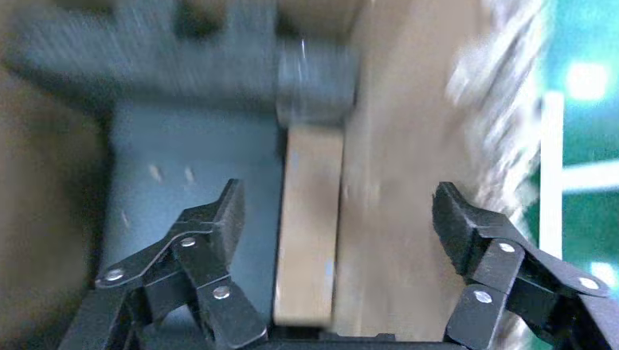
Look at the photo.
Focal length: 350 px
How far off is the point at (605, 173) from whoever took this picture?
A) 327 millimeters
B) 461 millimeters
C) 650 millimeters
A)
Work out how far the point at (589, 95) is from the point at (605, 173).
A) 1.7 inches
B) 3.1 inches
B)
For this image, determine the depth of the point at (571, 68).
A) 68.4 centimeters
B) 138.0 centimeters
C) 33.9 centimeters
C)
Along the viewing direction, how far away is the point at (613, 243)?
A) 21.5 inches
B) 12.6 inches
B)
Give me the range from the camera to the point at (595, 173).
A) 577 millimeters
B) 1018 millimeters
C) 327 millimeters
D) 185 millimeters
C)
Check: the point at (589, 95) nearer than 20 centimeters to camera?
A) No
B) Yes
A)
